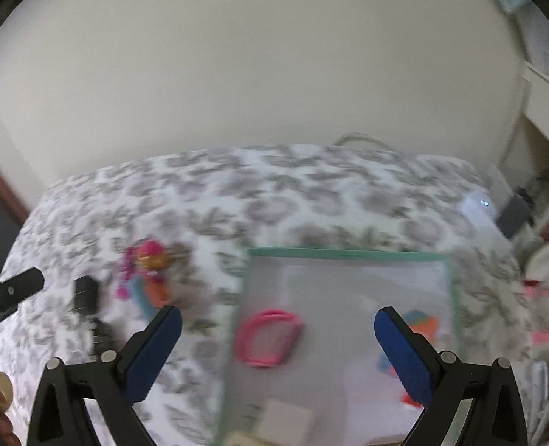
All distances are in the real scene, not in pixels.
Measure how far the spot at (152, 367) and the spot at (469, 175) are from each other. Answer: 20.6 in.
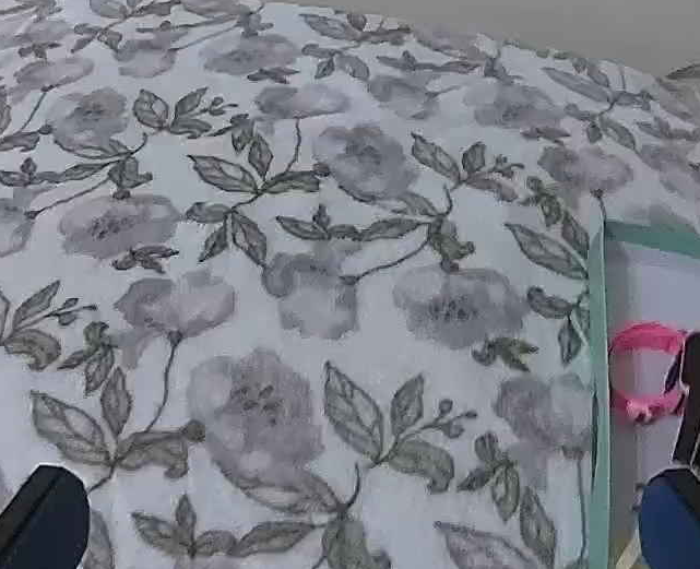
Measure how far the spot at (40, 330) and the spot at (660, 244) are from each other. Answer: 14.5 in.
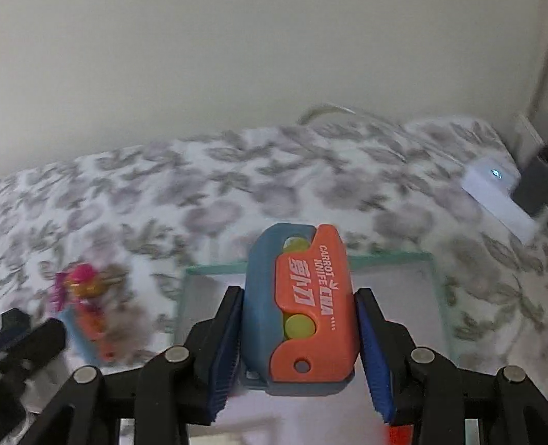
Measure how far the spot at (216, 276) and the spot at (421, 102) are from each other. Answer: 15.4 in.
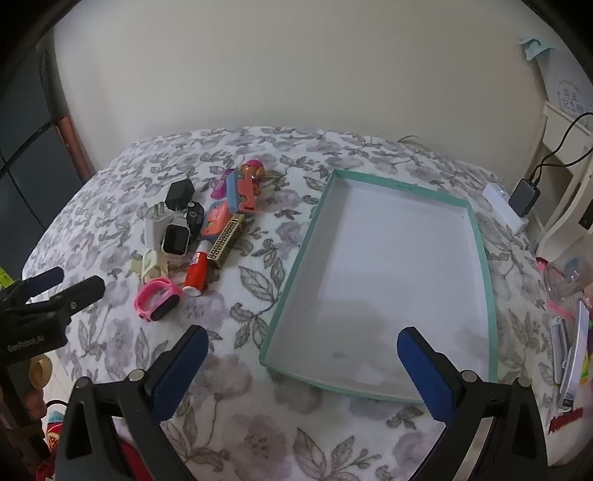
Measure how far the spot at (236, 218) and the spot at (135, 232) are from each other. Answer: 8.1 in.
